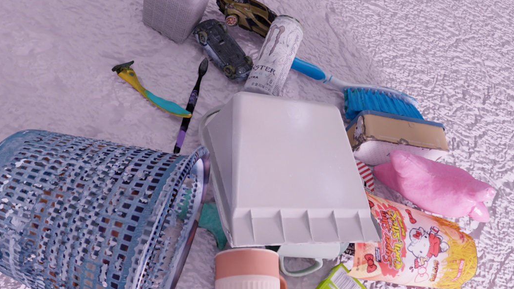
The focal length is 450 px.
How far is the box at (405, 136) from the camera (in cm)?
76.9
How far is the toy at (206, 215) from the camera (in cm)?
62.2
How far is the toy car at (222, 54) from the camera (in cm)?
75.4
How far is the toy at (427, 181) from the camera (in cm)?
72.1
